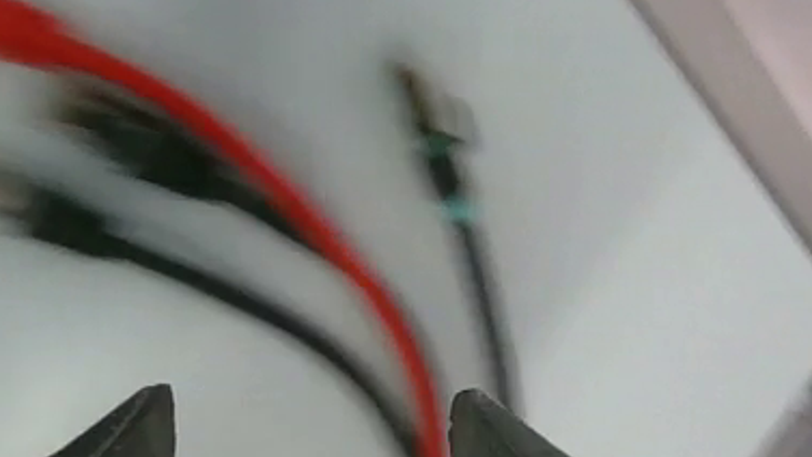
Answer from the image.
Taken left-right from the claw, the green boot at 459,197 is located 0.041 meters to the right.
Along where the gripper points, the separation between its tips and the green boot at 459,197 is 0.093 meters.
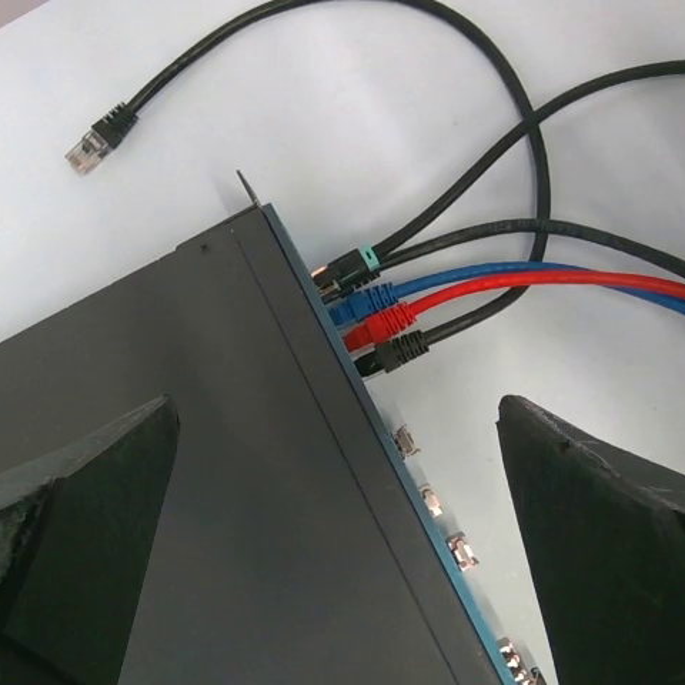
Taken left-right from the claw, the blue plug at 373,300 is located 0.016 meters to the right.
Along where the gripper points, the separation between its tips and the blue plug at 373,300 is 0.096 meters.
